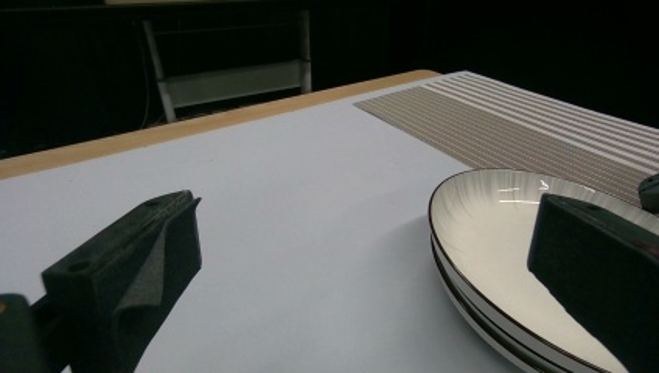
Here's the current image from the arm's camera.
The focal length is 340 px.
how far away is pixel (221, 223) from the camera in this shot
Use a full sentence.
=> Measured from the camera, pixel (221, 223) is 0.296 meters away.
Work out how far pixel (423, 275) is from the camera's viewpoint. Use a full sentence.
=> The depth of pixel (423, 275) is 0.252 meters.
I'm trying to figure out how much farther back pixel (221, 125) is than pixel (552, 353). Any idea? Use a full sentence.
=> How much farther pixel (221, 125) is than pixel (552, 353) from the camera: 0.313 meters.
